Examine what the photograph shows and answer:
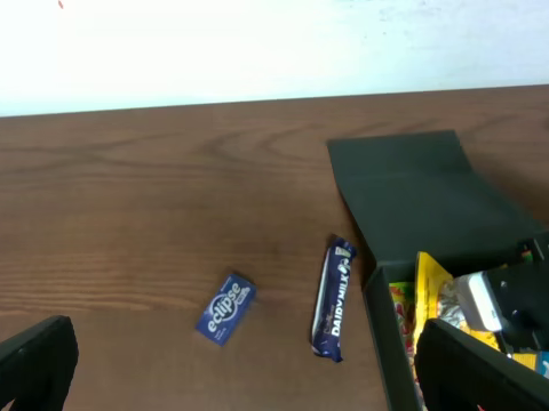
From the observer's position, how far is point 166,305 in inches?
17.69

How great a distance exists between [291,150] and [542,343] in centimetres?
39.5

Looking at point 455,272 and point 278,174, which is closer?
point 455,272

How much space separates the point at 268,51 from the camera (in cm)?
59.1

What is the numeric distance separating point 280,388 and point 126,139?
1.436 ft

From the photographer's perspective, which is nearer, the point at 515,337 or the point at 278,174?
the point at 515,337

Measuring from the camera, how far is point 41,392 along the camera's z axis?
79mm

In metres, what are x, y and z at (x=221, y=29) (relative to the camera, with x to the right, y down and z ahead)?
(-0.081, -0.267, 0.554)

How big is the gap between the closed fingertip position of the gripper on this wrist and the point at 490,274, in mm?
258

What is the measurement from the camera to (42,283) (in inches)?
18.05

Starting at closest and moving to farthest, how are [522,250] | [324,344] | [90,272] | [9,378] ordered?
[9,378] → [522,250] → [324,344] → [90,272]

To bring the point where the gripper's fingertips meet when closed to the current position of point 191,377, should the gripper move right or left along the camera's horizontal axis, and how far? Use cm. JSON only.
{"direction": "left", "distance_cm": 8.4}

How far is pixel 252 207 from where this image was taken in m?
0.527

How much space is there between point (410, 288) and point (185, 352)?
26.1 centimetres

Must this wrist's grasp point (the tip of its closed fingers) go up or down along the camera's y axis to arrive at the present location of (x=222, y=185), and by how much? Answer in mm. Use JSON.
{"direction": "up", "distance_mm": 63}

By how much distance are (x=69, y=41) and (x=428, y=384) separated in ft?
2.099

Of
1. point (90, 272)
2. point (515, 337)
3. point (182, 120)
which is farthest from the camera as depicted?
point (182, 120)

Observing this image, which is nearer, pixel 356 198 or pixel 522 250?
pixel 522 250

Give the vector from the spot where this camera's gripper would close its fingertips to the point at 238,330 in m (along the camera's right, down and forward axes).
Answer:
(-0.034, 0.114, 0.342)

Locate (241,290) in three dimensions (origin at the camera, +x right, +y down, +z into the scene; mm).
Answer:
(-40, 101, 439)

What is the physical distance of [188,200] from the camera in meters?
0.531

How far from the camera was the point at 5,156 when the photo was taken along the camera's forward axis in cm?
56.9

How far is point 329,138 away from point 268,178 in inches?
4.87

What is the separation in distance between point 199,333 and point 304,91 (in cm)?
43.8

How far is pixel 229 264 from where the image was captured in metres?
0.481

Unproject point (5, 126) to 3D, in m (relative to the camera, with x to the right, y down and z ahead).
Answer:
(-0.469, -0.139, 0.604)

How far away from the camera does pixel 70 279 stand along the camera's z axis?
463 millimetres
